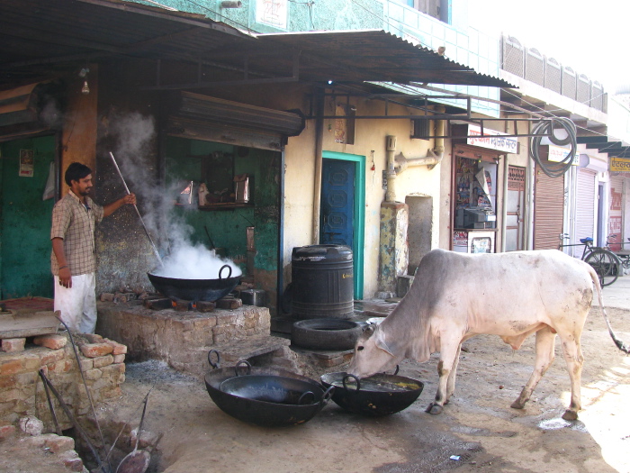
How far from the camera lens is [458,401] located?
17.5 feet

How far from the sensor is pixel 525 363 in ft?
22.5

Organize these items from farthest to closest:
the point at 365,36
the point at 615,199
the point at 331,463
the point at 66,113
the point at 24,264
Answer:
the point at 615,199 → the point at 24,264 → the point at 66,113 → the point at 365,36 → the point at 331,463

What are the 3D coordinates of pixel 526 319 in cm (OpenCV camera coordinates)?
(185, 72, 502)

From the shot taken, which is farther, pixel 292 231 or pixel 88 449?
pixel 292 231

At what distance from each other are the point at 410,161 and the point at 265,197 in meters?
3.65

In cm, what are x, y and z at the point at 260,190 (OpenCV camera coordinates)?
(-78, -66, 826)

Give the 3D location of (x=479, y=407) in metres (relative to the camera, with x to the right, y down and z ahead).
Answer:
(1.48, 1.54, 5.17)

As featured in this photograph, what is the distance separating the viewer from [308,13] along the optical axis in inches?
317

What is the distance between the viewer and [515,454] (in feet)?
13.6

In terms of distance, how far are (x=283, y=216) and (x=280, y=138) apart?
1.08 meters

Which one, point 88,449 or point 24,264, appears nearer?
point 88,449

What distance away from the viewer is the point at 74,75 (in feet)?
19.4

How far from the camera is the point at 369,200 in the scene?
32.4 feet

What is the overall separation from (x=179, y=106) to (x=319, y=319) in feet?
9.42

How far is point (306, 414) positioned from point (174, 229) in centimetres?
360

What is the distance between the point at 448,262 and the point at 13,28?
4.14 meters

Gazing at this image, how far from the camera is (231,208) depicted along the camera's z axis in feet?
28.4

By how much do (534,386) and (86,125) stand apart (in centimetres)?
501

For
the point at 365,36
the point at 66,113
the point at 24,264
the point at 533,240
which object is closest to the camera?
the point at 365,36

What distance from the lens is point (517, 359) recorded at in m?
7.07

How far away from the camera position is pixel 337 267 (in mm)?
7355

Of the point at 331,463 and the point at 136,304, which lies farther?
the point at 136,304
